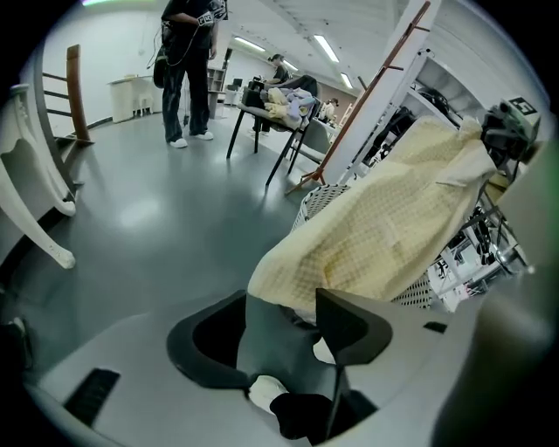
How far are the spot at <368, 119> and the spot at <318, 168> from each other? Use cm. About 57.4 cm.
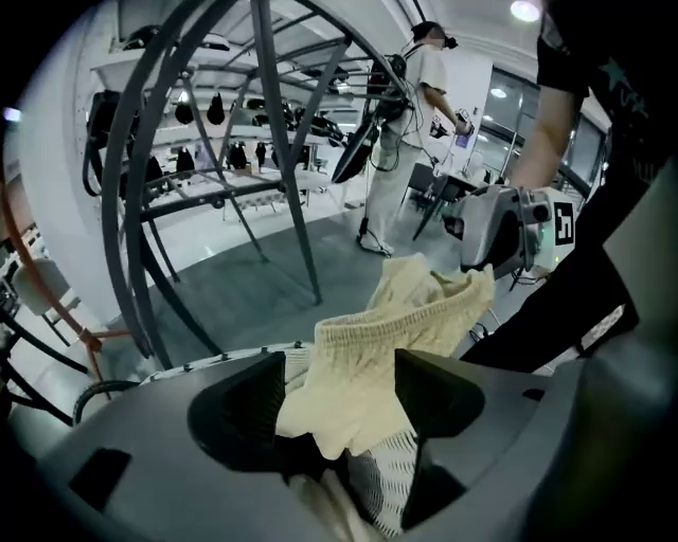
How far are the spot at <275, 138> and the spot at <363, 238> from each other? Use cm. About 107.5 cm.
